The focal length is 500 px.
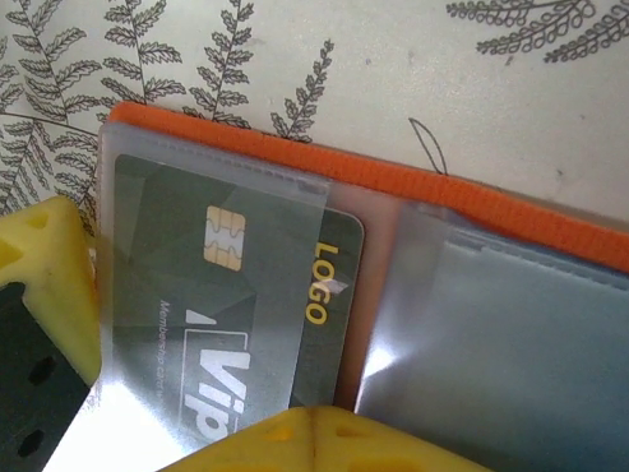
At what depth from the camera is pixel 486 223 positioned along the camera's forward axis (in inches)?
2.97

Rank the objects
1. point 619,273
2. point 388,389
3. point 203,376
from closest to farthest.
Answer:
point 619,273, point 388,389, point 203,376

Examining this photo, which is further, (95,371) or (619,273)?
(95,371)

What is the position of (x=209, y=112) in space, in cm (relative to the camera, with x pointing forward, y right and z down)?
(9.8, -2.1, -2.4)

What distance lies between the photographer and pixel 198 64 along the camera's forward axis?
97mm

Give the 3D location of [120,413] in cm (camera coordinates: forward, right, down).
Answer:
(13.3, -5.3, 4.8)

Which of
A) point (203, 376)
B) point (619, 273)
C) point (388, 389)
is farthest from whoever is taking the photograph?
point (203, 376)

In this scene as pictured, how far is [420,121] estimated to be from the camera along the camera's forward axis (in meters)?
0.08

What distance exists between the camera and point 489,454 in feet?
0.27

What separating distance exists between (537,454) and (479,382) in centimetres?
1.5

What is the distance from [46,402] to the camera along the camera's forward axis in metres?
0.10

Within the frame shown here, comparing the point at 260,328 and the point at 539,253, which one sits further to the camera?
the point at 260,328

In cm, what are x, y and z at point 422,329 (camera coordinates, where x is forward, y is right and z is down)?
(8.3, 1.8, 1.6)

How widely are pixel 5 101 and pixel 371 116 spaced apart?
10.1 cm

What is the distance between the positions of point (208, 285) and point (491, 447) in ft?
0.20

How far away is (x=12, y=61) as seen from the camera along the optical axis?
4.82 inches

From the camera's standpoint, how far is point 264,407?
106 mm

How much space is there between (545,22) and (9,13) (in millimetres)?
120

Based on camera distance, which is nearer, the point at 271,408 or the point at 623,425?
the point at 623,425

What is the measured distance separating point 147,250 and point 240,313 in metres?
0.03

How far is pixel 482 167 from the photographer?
7.6 cm

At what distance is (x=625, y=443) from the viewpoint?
0.07 meters
